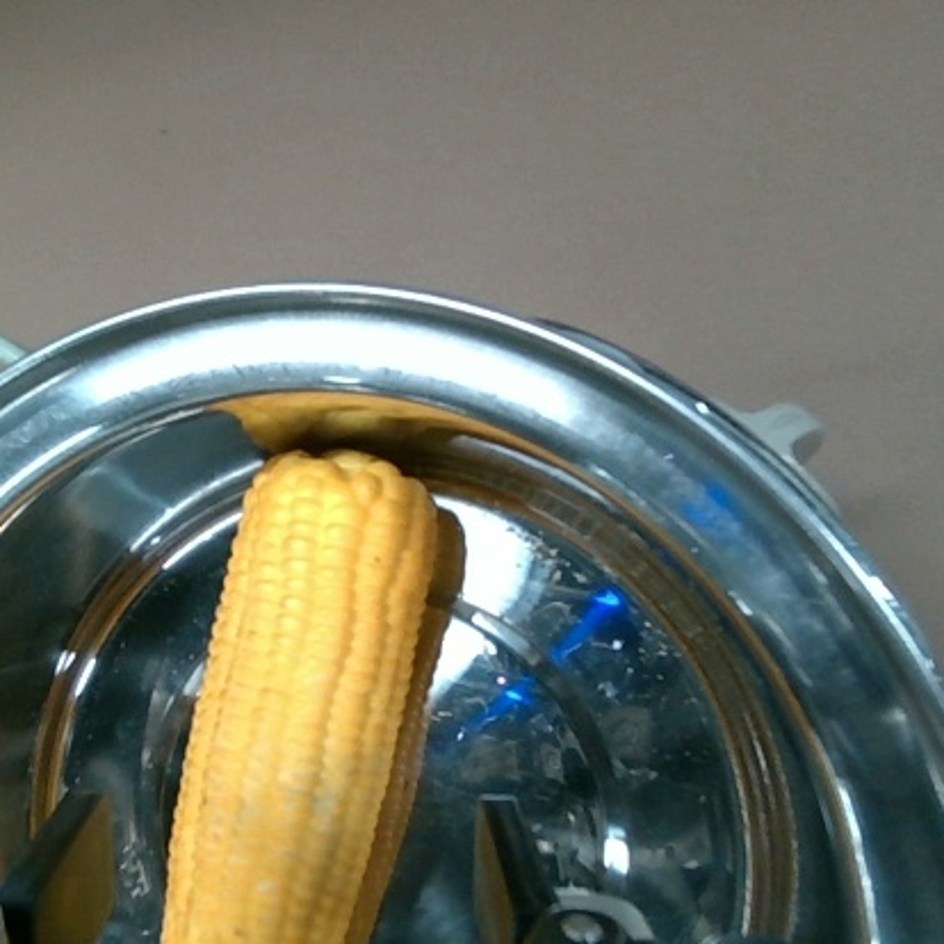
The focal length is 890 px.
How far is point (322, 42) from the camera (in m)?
0.321
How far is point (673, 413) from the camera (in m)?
0.144
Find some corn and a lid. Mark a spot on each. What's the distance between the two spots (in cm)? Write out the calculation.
Corn: at (308, 719), depth ~ 19.6 cm
Lid: at (682, 666), depth ~ 19.8 cm
Offset across the image ~ 8.5 cm
Depth offset = 19.8 - 19.6 = 0.2 cm
Distance = sqrt(offset across the image**2 + depth offset**2) = sqrt(8.5**2 + 0.2**2) = 8.5 cm
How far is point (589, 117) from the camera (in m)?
0.292
